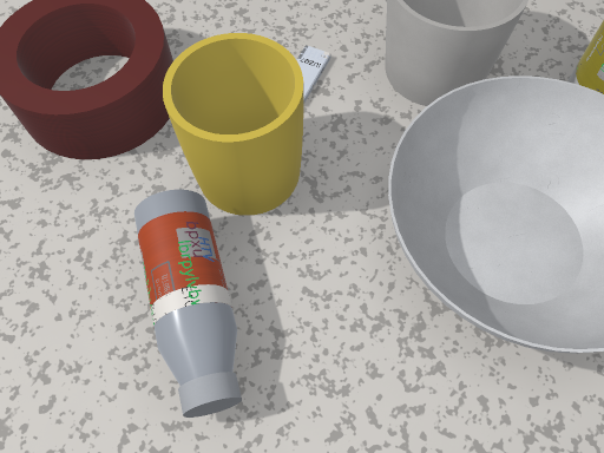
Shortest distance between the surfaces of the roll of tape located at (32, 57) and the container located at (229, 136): 0.03 m
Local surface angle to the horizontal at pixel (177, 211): 16 degrees
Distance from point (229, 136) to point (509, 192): 0.19 m
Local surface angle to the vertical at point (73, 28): 0 degrees
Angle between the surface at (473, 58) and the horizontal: 85 degrees
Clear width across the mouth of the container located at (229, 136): 0.07 m
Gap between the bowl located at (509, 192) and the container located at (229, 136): 0.05 m
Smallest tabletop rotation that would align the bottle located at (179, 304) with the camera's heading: 15 degrees
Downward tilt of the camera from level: 63 degrees
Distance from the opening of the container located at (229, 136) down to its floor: 0.08 m
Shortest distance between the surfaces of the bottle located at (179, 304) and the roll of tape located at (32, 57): 0.07 m
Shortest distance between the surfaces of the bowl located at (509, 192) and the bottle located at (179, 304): 0.10 m
